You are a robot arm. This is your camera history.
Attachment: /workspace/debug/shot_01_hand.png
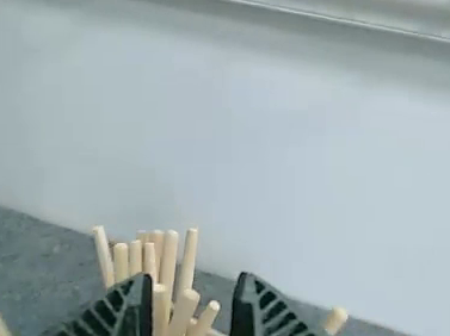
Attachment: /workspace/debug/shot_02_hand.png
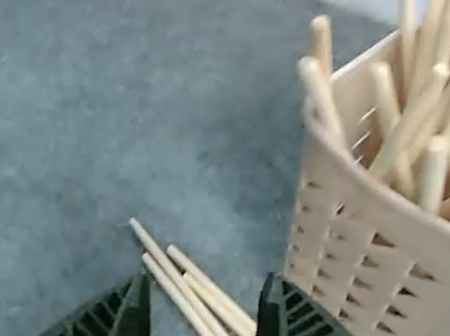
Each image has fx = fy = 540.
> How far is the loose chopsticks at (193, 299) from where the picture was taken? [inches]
11.6 inches
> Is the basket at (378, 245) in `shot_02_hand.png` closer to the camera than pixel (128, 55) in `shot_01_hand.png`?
yes
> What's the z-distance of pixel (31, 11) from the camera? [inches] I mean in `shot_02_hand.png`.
18.1 inches
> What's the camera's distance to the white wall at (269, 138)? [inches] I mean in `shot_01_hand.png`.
16.0 inches
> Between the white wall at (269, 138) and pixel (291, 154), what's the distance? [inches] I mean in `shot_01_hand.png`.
0.8 inches
